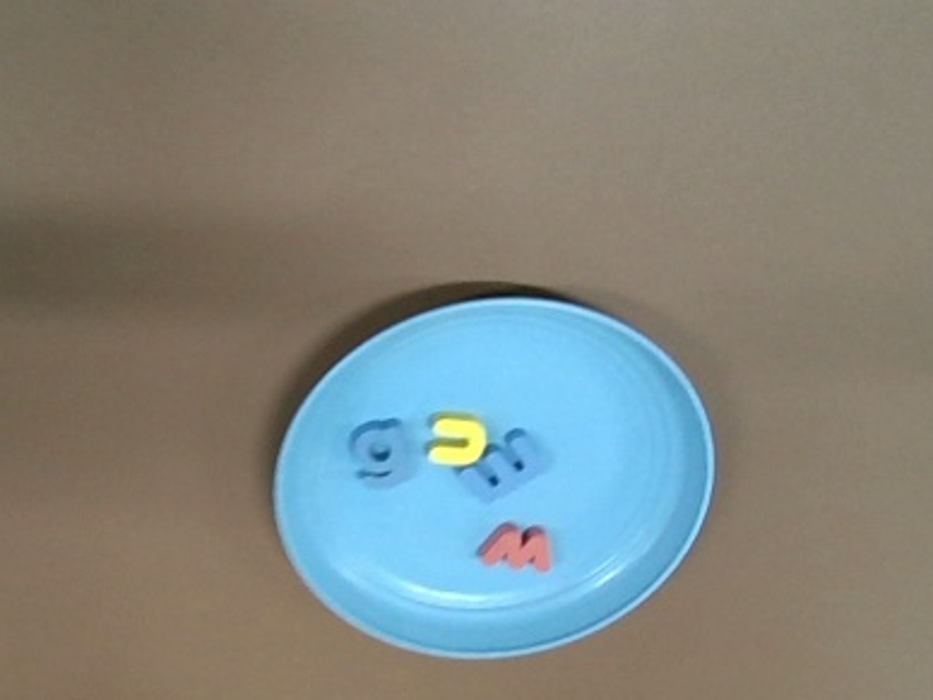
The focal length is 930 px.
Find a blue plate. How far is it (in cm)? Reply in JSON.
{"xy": [496, 472], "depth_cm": 43.1}
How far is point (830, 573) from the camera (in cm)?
47.5
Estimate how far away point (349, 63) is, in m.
0.349
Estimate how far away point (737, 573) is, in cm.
47.6
